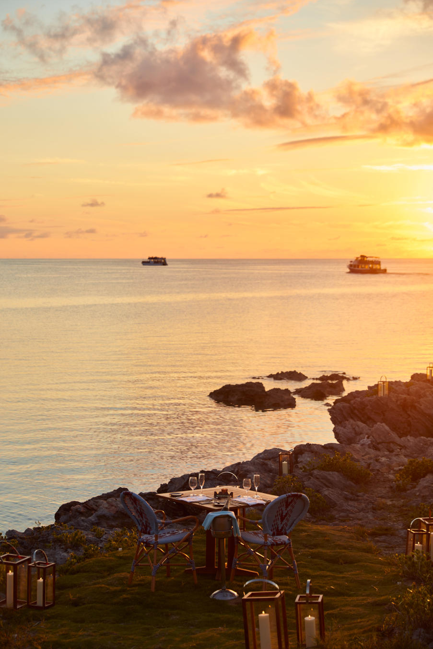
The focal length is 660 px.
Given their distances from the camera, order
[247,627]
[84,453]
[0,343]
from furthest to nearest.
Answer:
[0,343], [84,453], [247,627]

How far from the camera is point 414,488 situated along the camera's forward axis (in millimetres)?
14623

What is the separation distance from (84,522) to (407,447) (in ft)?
33.4

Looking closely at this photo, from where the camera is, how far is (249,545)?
10.4m

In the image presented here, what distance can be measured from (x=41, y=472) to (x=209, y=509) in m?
12.8

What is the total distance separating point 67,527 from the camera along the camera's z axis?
12.6 meters

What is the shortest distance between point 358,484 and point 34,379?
25.9 metres

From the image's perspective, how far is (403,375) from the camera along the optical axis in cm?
3920

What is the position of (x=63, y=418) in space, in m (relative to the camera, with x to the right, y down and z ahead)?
(-6.54, 4.00, 28.09)

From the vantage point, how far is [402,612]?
6.92m

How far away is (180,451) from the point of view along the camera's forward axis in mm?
22758

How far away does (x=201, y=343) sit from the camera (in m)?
54.8

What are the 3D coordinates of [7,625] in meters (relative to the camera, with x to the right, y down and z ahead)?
(-2.45, 3.54, 7.72)

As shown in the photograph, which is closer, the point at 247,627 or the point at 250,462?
the point at 247,627

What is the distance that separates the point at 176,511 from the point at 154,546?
5706 mm

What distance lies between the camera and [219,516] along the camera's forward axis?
8.37m

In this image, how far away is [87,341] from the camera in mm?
54934

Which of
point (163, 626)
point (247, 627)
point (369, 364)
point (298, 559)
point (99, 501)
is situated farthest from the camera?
point (369, 364)

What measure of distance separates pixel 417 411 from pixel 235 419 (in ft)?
29.8

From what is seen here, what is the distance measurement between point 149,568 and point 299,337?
51.4 metres

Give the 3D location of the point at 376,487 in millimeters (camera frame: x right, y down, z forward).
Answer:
(3676, 3762, 15217)

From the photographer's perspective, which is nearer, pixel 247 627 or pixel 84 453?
pixel 247 627
